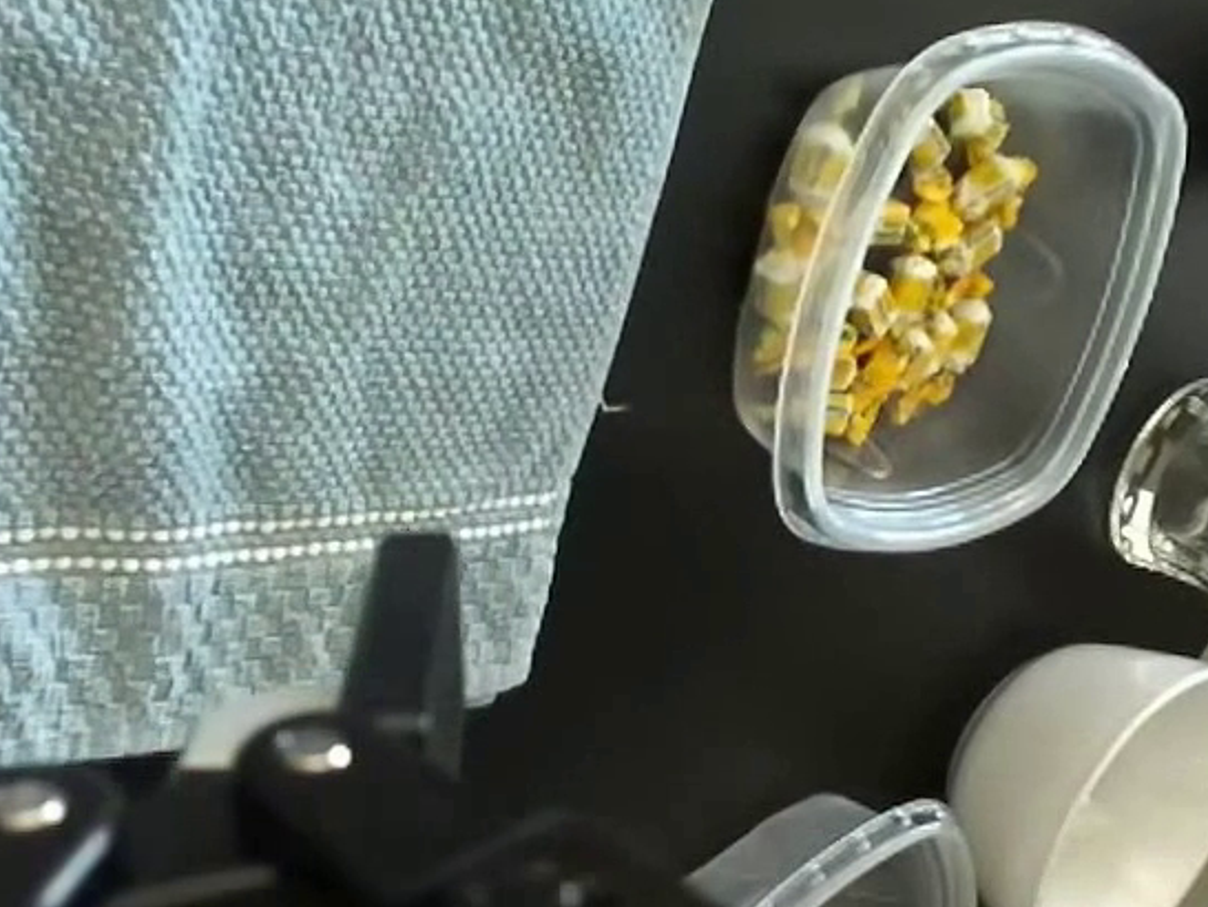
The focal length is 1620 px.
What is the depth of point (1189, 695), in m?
0.67
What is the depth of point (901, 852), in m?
0.61
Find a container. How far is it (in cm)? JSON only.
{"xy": [954, 472], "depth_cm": 56.9}
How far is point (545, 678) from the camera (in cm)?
51.9
